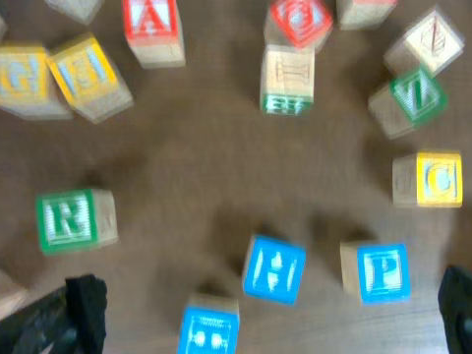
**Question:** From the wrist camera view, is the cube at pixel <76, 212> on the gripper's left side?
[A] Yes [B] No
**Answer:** A

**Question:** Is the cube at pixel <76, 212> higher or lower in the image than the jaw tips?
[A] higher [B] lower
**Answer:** A

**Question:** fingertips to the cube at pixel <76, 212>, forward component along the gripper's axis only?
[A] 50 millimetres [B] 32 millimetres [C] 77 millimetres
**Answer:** C

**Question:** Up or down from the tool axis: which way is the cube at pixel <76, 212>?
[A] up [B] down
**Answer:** B

